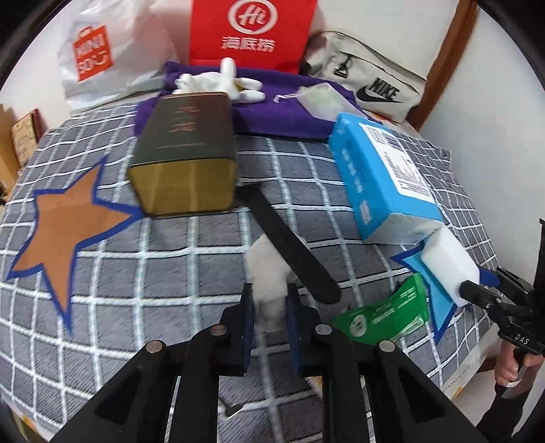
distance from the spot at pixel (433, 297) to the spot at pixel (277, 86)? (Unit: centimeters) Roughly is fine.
43 cm
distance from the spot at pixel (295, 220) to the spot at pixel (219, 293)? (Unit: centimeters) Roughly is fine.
9 cm
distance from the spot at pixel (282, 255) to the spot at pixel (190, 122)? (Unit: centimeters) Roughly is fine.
12 cm
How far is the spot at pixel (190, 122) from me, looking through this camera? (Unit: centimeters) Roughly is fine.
14 cm
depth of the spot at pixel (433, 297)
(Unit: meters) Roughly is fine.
0.17 m
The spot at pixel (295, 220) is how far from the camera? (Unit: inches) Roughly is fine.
7 in
